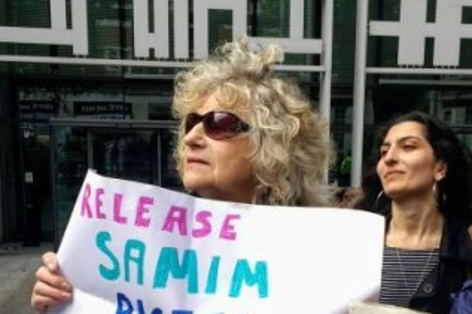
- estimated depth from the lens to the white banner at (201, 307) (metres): 1.75
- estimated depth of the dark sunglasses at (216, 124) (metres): 1.88
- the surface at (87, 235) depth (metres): 1.74
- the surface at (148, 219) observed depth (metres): 1.76
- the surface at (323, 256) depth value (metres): 1.74
